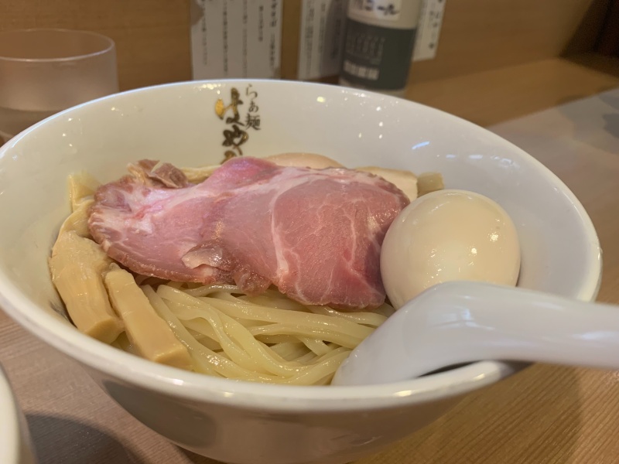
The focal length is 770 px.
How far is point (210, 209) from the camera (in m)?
0.298
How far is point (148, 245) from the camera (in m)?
0.284
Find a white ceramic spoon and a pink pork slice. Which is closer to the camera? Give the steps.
White ceramic spoon: pixel (483, 332), depth ~ 20.6 cm
Pink pork slice: pixel (256, 229), depth ~ 28.7 cm
Depths: 20.6 < 28.7
Answer: white ceramic spoon
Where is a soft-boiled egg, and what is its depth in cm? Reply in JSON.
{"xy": [449, 244], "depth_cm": 26.2}
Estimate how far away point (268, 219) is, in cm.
29.0
